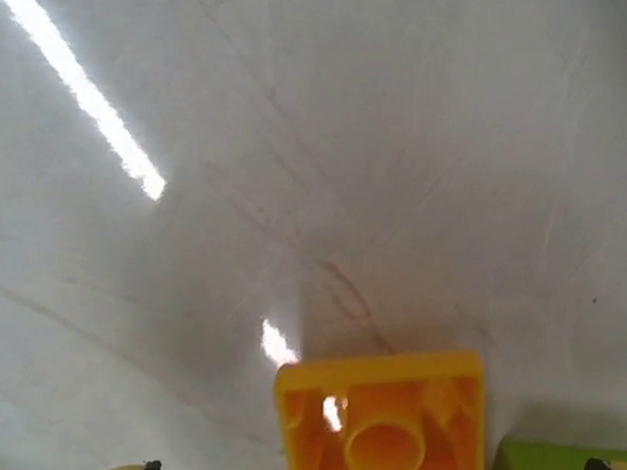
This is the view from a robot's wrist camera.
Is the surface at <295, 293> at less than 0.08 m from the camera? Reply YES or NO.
NO
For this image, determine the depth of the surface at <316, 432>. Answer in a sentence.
Seen from the camera, the surface at <316, 432> lies at a depth of 0.093 m.
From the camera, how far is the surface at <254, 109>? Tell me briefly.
The camera depth at the surface at <254, 109> is 0.095 m.
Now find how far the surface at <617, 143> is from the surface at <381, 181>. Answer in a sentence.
Taking depth into account, the surface at <381, 181> and the surface at <617, 143> are 0.039 m apart.
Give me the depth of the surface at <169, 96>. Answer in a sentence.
The distance between the lens and the surface at <169, 96> is 0.096 m.
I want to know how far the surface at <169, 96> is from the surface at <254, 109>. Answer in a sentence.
The surface at <169, 96> and the surface at <254, 109> sit about 0.014 m from each other.
